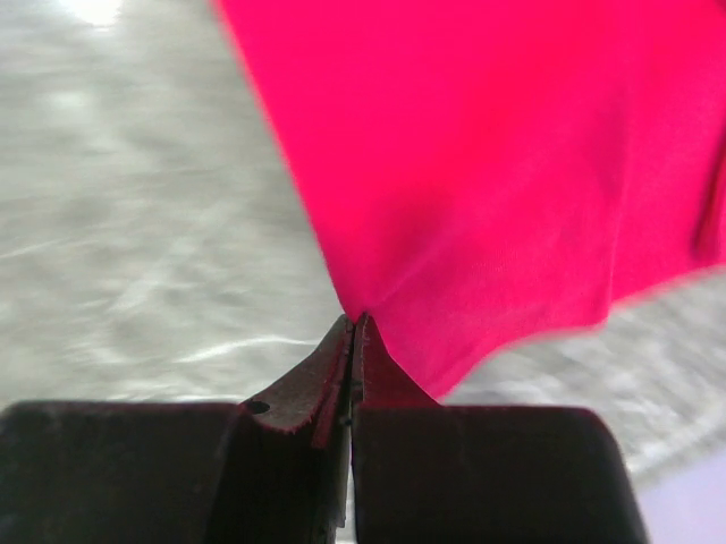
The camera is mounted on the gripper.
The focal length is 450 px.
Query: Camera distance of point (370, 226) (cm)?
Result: 17.5 cm
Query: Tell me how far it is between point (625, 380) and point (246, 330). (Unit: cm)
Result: 20.2 cm
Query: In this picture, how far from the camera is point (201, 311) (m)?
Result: 0.182 m
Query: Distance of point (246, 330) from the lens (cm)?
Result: 19.0 cm
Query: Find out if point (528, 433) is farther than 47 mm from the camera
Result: no
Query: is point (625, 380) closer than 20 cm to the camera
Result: no
